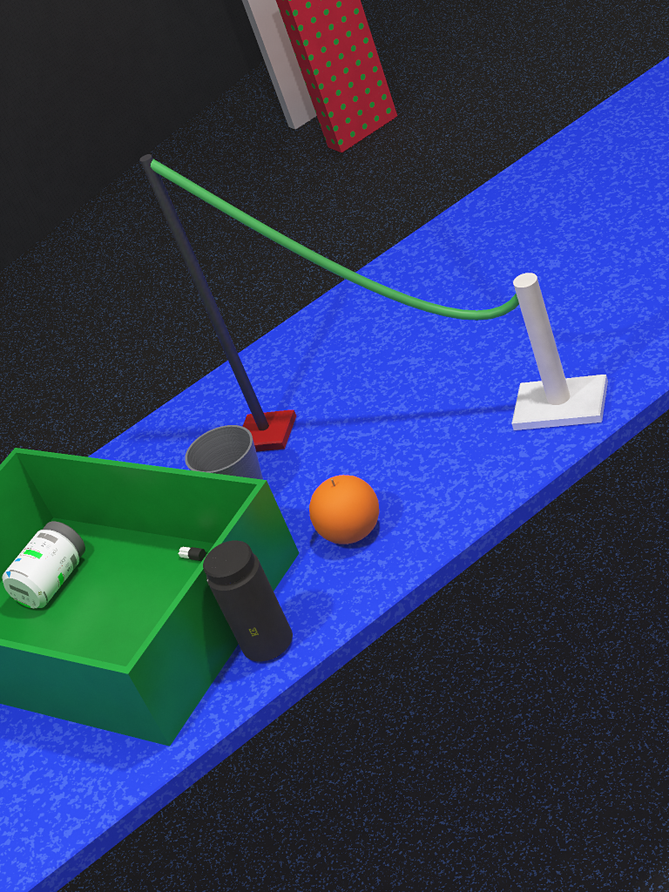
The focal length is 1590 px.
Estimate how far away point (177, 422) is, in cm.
219.8
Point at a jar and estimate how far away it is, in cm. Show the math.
Position in the image: (43, 564)
Endpoints: (16, 599), (73, 530)
Size in the image = sqrt((73 - 16)^2 + (599 - 530)^2) = 89 px
Actual size ≈ 11.0 cm
Depth = focal length * actual size / size in the image = 1590 * 11.0 / 89 = 196.5 cm
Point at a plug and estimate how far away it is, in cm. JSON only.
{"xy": [192, 553], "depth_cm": 194.3}
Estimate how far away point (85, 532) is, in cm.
206.4
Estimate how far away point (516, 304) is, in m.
1.867
